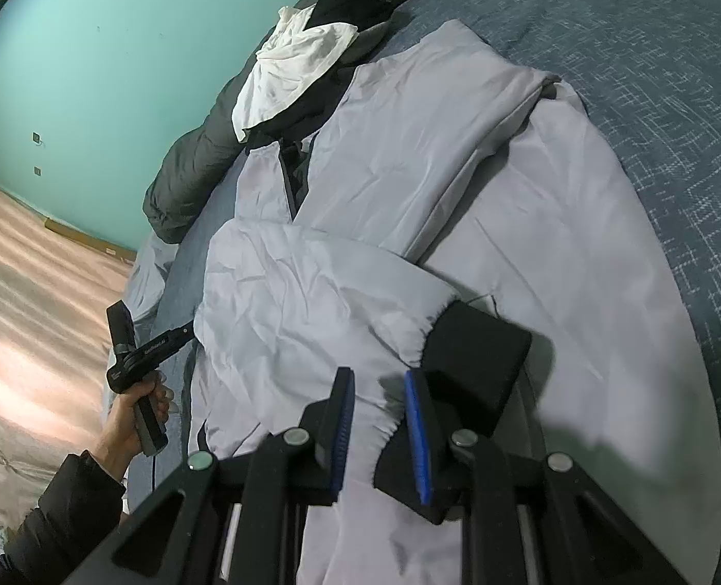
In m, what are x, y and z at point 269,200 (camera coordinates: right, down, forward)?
(-0.115, -0.115, 0.372)

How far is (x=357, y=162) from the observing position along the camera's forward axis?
248mm

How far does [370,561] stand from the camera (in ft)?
0.371

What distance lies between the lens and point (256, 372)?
20.7 cm

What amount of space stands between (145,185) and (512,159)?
1703 millimetres

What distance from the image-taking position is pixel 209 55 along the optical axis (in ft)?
2.610

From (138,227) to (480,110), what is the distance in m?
1.971

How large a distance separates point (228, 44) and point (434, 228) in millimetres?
1141

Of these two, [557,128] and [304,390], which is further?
[304,390]

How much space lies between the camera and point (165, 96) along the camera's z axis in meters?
0.902

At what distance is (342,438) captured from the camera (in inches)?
3.37

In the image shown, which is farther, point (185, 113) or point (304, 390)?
point (185, 113)

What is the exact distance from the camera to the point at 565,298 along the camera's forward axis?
110mm

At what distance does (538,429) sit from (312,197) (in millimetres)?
261

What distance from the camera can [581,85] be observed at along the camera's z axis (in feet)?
0.436

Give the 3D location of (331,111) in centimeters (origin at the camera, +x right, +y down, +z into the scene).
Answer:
(-4.5, -26.1, 40.2)

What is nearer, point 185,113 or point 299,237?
point 299,237

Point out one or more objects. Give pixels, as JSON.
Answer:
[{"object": "pale lilac jacket", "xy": [482, 161]}]
